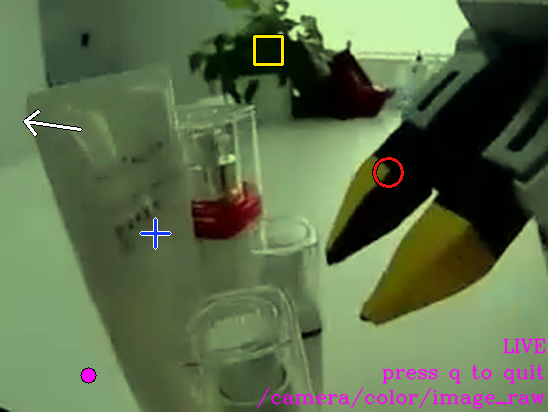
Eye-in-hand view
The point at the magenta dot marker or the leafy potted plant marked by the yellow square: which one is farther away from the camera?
I'd go with the leafy potted plant marked by the yellow square.
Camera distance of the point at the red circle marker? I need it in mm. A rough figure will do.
163 mm or so.
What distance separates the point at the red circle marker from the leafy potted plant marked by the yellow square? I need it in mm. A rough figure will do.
It's about 880 mm.
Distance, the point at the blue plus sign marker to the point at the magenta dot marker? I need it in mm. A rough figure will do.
approx 184 mm
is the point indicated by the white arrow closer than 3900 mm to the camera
Yes.
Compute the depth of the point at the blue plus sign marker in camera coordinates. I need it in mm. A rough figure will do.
126 mm.
